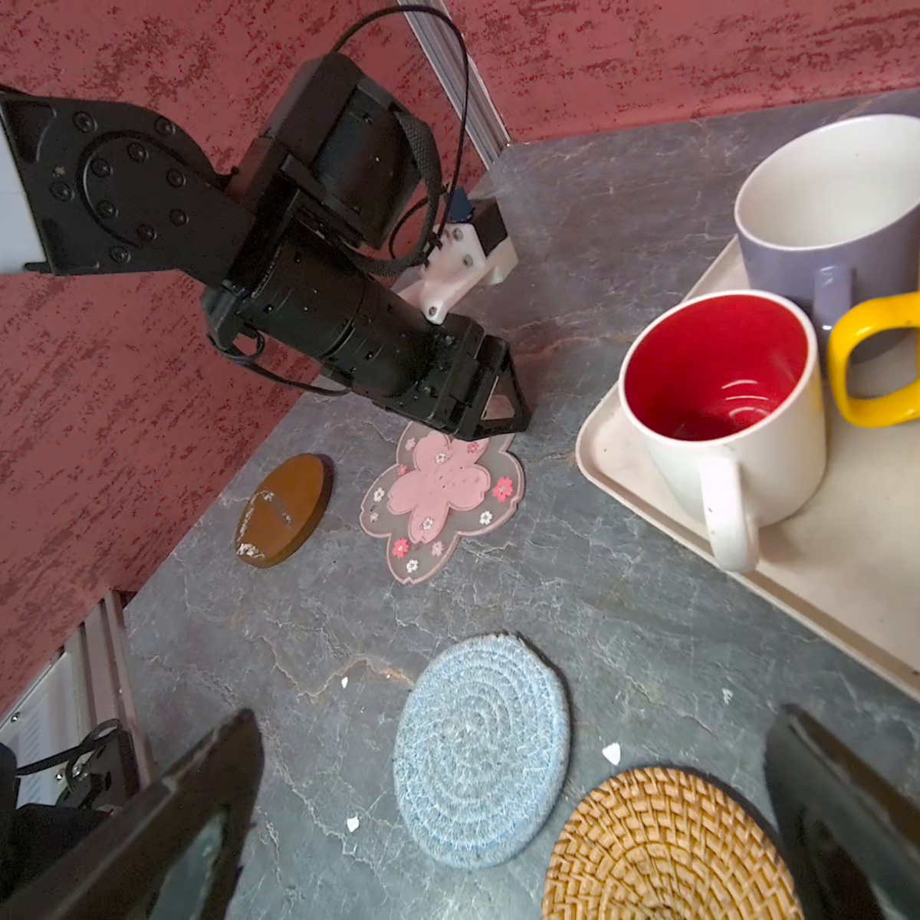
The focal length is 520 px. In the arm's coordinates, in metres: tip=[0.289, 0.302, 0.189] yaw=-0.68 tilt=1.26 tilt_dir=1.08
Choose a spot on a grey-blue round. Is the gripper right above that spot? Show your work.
Grey-blue round: at (481, 745)
Spot straight below the gripper: (718, 849)
Gap right in the picture ≈ -0.109 m
Gap up in the picture ≈ 0.048 m
Picture right, in the arm's axes = (cos(yaw), sin(yaw)) = (cos(-0.68), sin(-0.68)) = (0.778, -0.629)
Picture up, in the arm's axes = (-sin(yaw), cos(yaw)) = (0.629, 0.778)
Move = gap right · picture right + gap up · picture up = -0.109 · (0.778, -0.629) + 0.048 · (0.629, 0.778) = (-0.055, 0.106) m
Goal = tip + move = (0.289, 0.302) + (-0.055, 0.106) = (0.234, 0.408) m
Length of the move = √((-0.055)² + 0.106²) = 0.119 m
Lined up (within 0.02 m)? 0.119 ≥ 0.02, so no
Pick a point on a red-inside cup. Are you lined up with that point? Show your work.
Red-inside cup: at (717, 362)
Spot straight below the gripper: (718, 849)
Gap right in the picture ≈ 0.063 m
Gap up in the picture ≈ 0.186 m
Picture right, in the arm's axes = (cos(yaw), sin(yaw)) = (cos(-0.68), sin(-0.68)) = (0.778, -0.629)
Picture up, in the arm's axes = (-sin(yaw), cos(yaw)) = (0.629, 0.778)
Move = gap right · picture right + gap up · picture up = 0.063 · (0.778, -0.629) + 0.186 · (0.629, 0.778) = (0.166, 0.105) m
Goal = tip + move = (0.289, 0.302) + (0.166, 0.105) = (0.455, 0.407) m
Length of the move = √(0.166² + 0.105²) = 0.196 m
Lined up (within 0.02 m)? 0.196 ≥ 0.02, so no
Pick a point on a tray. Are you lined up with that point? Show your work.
Tray: at (865, 563)
Spot straight below the gripper: (718, 849)
Gap right in the picture ≈ 0.091 m
Gap up in the picture ≈ 0.091 m
Picture right, in the arm's axes = (cos(yaw), sin(yaw)) = (cos(-0.68), sin(-0.68)) = (0.778, -0.629)
Picture up, in the arm's axes = (-sin(yaw), cos(yaw)) = (0.629, 0.778)
Move = gap right · picture right + gap up · picture up = 0.091 · (0.778, -0.629) + 0.091 · (0.629, 0.778) = (0.128, 0.014) m
Goal = tip + move = (0.289, 0.302) + (0.128, 0.014) = (0.417, 0.316) m
Length of the move = √(0.128² + 0.014²) = 0.129 m
Lined up (within 0.02 m)? 0.129 ≥ 0.02, so no
